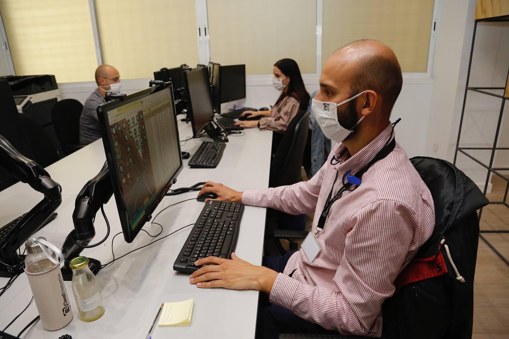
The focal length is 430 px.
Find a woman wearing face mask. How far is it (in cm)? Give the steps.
Location: (284, 101)
Edges: (263, 130), (298, 66)
Size in pixels = √((298 - 263)² + (130 - 66)²) = 73 px
Real size ≈ 47.9 cm
Depth = focal length × real size / size in pixels = 430 × 47.9 / 73 = 282.2 cm
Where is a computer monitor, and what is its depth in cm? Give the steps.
Location: (140, 152)
Edges: (131, 241), (144, 90)
Size in pixels = √((144 - 131)² + (241 - 90)²) = 152 px
Real size ≈ 40.0 cm
Depth = focal length × real size / size in pixels = 430 × 40.0 / 152 = 113.2 cm
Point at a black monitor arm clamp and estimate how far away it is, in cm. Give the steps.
Location: (86, 220)
Edges: (68, 280), (104, 163)
Size in pixels = √((104 - 68)² + (280 - 163)²) = 122 px
Real size ≈ 29.6 cm
Depth = focal length × real size / size in pixels = 430 × 29.6 / 122 = 104.3 cm
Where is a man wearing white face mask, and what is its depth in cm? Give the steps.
Location: (95, 100)
Edges: (81, 144), (111, 66)
Size in pixels = √((111 - 81)² + (144 - 66)²) = 84 px
Real size ≈ 51.4 cm
Depth = focal length × real size / size in pixels = 430 × 51.4 / 84 = 263.1 cm
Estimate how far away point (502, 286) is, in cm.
196.7
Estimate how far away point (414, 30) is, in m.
3.245
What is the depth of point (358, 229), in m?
0.992
